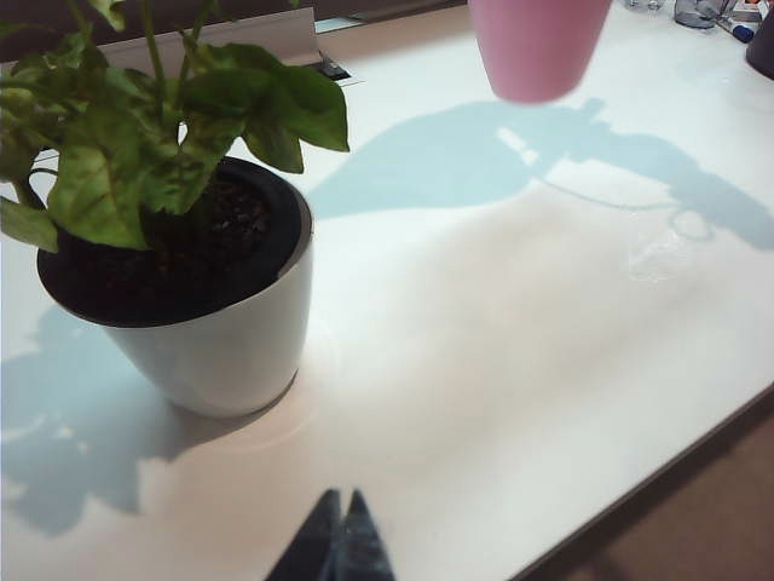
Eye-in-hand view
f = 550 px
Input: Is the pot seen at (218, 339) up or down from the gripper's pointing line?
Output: down
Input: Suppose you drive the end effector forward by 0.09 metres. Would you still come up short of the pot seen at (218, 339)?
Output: yes
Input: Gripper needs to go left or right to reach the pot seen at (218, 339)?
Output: left
